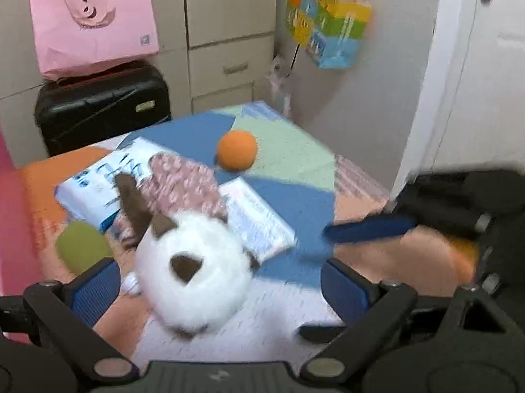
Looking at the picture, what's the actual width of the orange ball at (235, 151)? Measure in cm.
4.1 centimeters, roughly.
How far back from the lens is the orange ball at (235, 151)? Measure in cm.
It's 35.3 centimeters away.
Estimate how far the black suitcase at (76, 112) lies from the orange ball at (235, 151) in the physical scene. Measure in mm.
~606 millimeters
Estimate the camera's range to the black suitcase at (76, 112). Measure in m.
It's about 0.823 meters away.
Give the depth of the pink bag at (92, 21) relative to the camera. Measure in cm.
80.7 centimeters or so.
